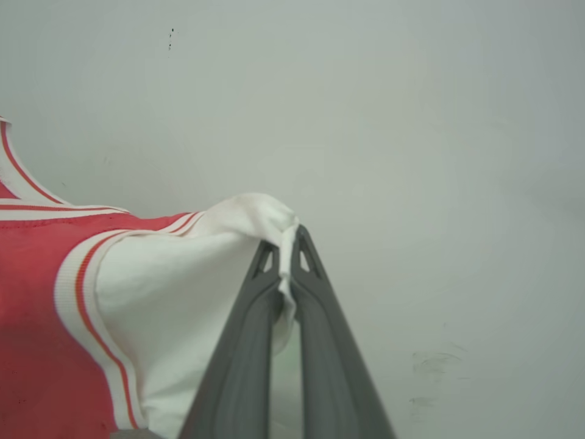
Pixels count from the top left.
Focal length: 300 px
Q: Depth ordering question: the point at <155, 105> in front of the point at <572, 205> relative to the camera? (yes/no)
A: no
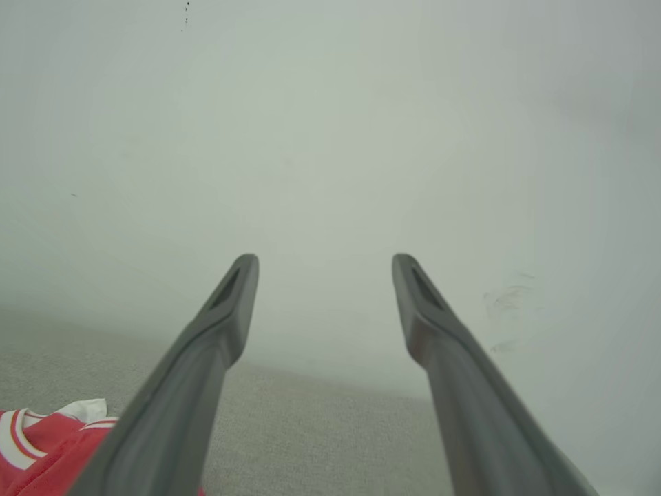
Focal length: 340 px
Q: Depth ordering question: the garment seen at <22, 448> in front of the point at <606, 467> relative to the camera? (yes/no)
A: yes
